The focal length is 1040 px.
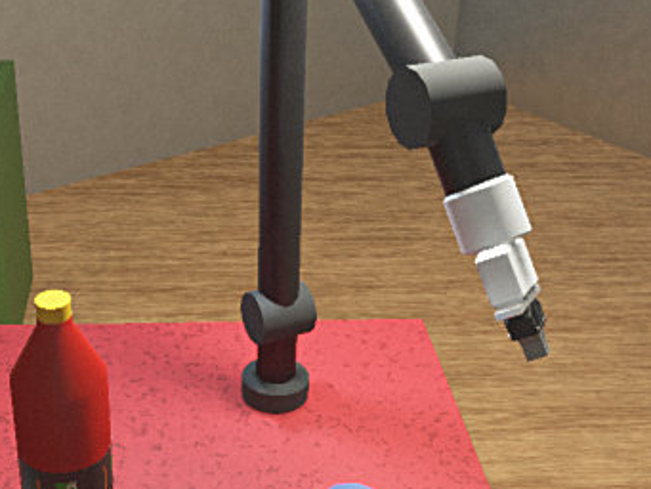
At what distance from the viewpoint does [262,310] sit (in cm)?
120.3

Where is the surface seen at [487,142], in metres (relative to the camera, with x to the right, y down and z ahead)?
(0.123, -0.078, 0.813)

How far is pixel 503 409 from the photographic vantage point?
2.584 metres

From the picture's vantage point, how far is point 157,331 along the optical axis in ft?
4.646

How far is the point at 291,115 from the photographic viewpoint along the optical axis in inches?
43.98

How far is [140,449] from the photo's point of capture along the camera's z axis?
1.190 m

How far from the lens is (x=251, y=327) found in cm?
123.8

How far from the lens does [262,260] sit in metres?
1.199

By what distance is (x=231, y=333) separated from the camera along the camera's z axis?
56.06 inches

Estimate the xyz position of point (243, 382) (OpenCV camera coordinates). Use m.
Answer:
(-0.101, 0.171, 1.274)

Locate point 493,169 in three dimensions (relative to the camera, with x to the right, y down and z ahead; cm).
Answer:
(12.7, -5.7, 81.0)

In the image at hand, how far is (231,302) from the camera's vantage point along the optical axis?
9.689ft
